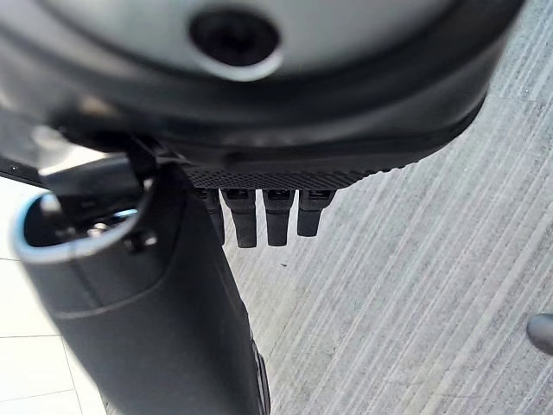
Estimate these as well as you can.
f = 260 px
point <529, 228> camera depth: 524 millimetres
point <225, 379> camera distance: 65 millimetres
far object point <223, 351> vs point <395, 399>: point <395, 399>
distance from camera to point <484, 169>: 586 millimetres
depth reading for point <28, 22>: 34 millimetres
point <511, 271> depth (from camera): 532 millimetres
